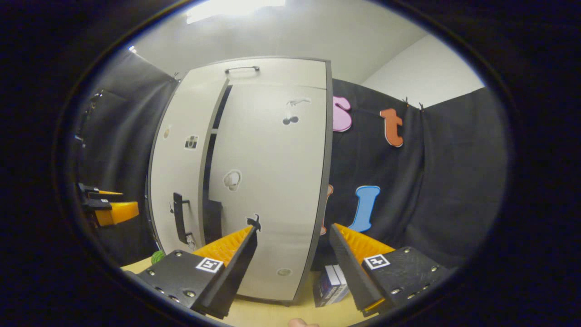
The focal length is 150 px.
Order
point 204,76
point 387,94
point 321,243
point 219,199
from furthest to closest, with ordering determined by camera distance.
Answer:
point 387,94
point 321,243
point 204,76
point 219,199

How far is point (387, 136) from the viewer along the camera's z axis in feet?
2.20

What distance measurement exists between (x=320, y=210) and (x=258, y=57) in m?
0.57

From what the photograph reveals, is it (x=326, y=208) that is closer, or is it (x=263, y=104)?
(x=263, y=104)

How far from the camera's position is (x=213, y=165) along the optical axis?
0.30 metres

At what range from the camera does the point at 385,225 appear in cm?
66.4

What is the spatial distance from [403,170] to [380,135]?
0.916ft

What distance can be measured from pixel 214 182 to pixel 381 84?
1837 millimetres

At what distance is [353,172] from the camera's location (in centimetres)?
66.5

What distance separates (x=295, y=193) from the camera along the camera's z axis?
304 millimetres

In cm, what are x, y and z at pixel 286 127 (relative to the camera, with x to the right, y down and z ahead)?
(-1.0, -9.9, 31.7)

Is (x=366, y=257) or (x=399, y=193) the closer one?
(x=366, y=257)

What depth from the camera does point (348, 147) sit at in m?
0.67

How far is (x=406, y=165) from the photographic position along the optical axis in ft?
2.20

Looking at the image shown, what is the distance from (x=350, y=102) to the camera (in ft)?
2.22

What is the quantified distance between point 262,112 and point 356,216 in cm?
70.5

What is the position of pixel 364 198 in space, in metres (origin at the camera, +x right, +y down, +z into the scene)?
(0.380, 0.188, 0.670)

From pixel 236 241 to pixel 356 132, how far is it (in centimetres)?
72.9

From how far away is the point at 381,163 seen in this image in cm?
67.5

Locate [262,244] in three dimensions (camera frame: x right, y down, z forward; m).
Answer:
(-0.065, 0.203, 0.287)

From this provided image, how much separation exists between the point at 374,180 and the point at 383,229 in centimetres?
35.5

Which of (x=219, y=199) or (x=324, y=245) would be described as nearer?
(x=219, y=199)

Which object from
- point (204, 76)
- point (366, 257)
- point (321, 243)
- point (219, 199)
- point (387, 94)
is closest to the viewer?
point (366, 257)
